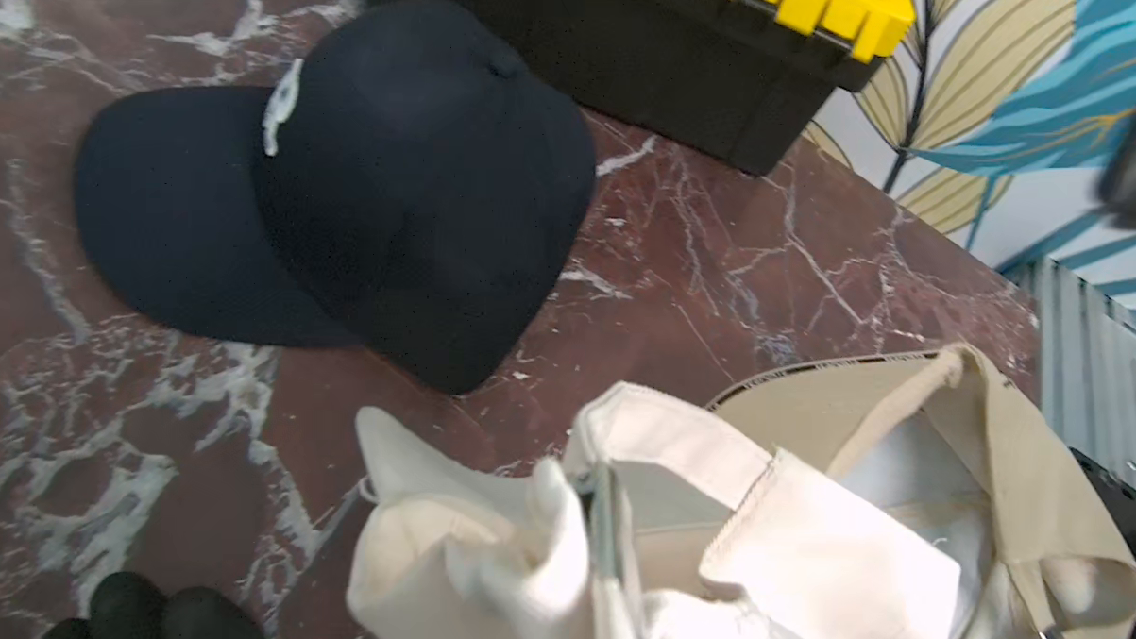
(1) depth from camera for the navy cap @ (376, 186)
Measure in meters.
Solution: 0.274 m
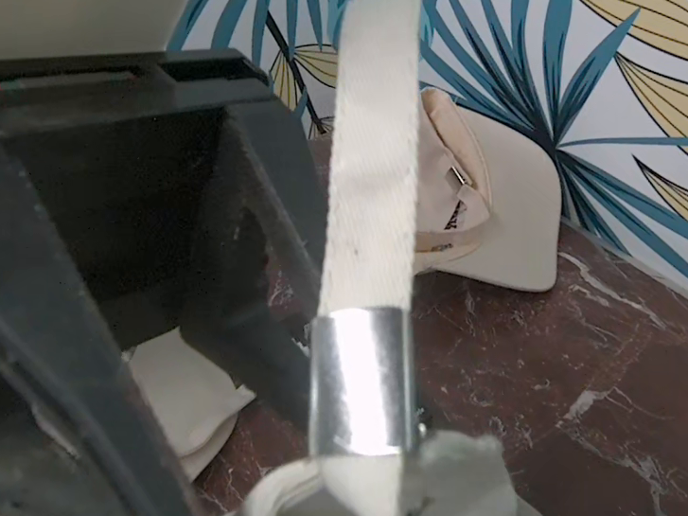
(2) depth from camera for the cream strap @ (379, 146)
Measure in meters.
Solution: 0.105 m
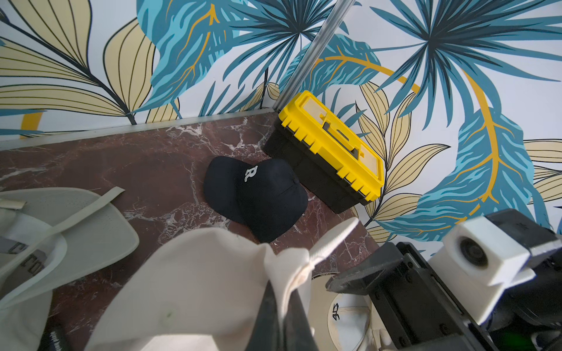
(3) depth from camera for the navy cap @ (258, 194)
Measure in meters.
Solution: 0.429 m
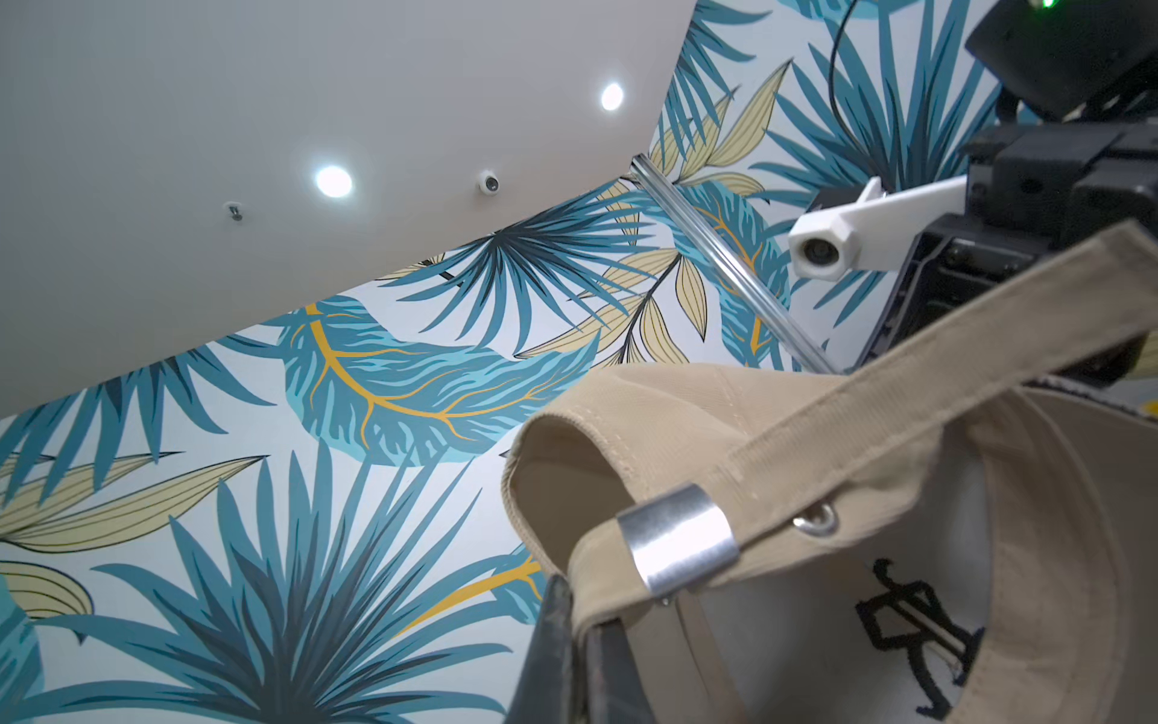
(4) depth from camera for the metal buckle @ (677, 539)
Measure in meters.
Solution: 0.080 m
